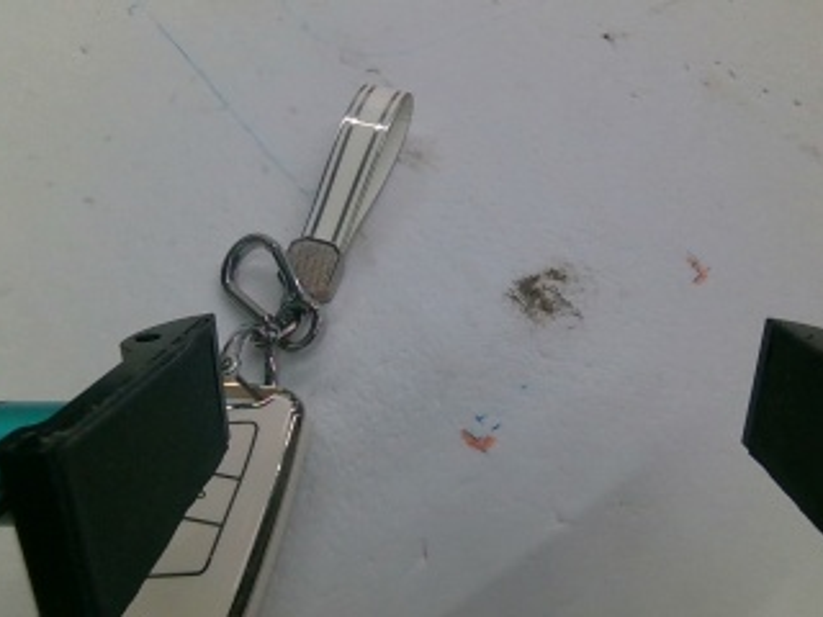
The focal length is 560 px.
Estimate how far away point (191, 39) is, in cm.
24.2
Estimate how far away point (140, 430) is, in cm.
7.0
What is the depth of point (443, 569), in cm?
13.2
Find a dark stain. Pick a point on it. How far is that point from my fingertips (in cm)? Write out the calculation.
Where the fingertips would meet: pixel (477, 345), depth ≈ 11.4 cm
Dark stain: pixel (536, 291), depth ≈ 17.9 cm
Forward = object depth - fingertip depth = 17.9 - 11.4 = 6.5 cm
Right of the fingertips ≈ 2.4 cm
Down from the fingertips ≈ -1.3 cm
Straight-line distance = √(forward² + right² + down²) = √(6.5² + 2.4² + (-1.3)²) = 7.0 cm
